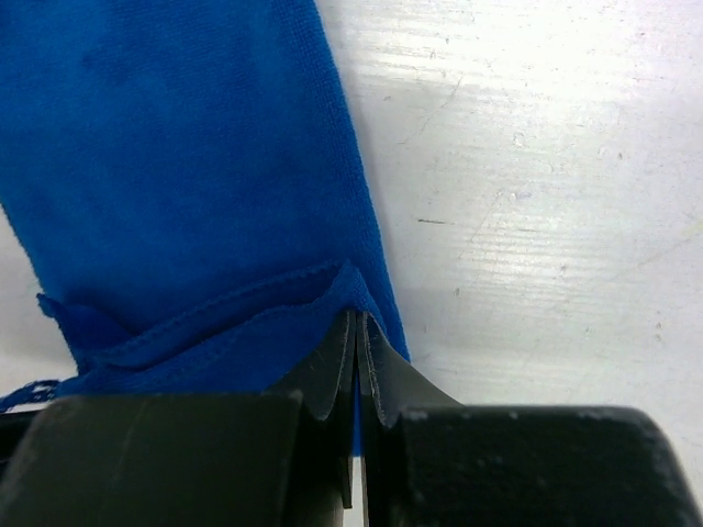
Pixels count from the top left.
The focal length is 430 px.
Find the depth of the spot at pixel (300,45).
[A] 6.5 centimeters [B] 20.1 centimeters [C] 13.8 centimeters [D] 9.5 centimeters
C
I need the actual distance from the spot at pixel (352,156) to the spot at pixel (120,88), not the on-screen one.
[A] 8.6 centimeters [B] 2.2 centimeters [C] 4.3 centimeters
A
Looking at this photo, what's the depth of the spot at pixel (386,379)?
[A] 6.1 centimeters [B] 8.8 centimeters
B
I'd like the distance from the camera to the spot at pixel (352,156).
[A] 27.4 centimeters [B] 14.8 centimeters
B
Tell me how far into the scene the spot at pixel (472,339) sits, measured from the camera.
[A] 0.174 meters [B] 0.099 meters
A
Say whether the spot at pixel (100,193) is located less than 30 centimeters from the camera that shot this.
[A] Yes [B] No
A
